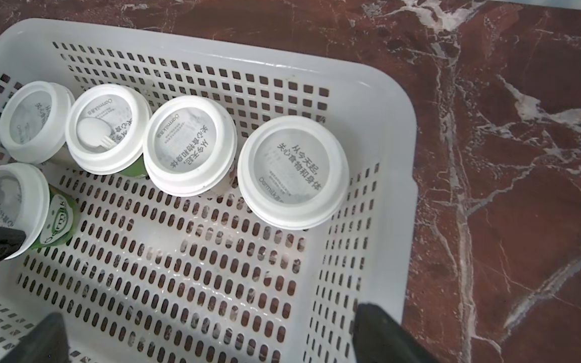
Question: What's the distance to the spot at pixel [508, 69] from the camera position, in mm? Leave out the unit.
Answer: 330

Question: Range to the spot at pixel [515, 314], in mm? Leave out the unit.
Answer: 287

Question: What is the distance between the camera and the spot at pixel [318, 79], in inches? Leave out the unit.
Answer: 8.9

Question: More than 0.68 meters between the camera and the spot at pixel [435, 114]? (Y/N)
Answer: N

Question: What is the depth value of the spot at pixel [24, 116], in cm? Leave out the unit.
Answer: 25.5

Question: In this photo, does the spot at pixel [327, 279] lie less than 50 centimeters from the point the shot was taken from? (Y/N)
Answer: Y

